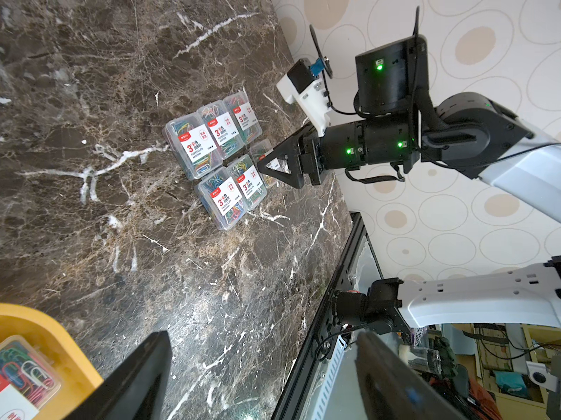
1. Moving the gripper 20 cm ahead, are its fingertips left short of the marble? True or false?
false
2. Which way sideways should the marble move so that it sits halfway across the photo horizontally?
right
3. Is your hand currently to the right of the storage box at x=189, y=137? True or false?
true
